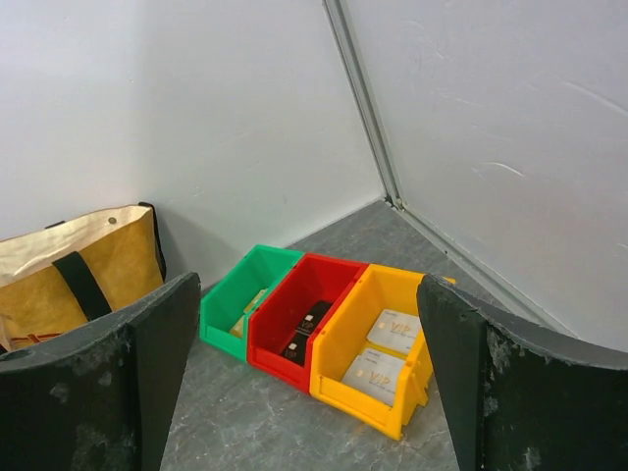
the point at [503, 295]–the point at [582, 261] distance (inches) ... 5.9
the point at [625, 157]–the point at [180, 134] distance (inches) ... 24.9
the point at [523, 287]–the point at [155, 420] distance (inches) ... 20.5
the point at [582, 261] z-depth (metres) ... 0.382
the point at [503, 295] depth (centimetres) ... 52.2
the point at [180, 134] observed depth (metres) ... 0.686
